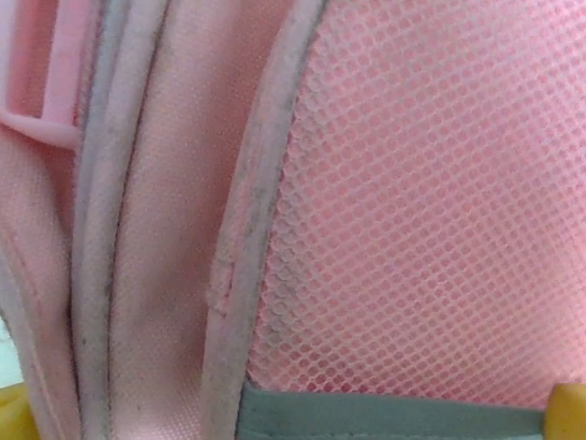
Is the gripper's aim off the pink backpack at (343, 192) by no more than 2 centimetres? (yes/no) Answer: No.
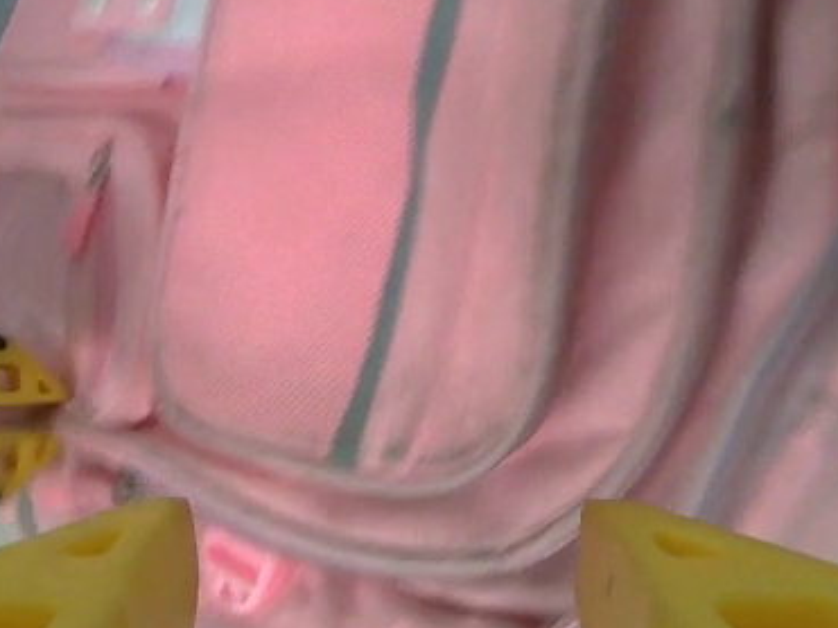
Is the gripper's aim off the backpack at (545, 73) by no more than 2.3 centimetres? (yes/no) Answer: No.
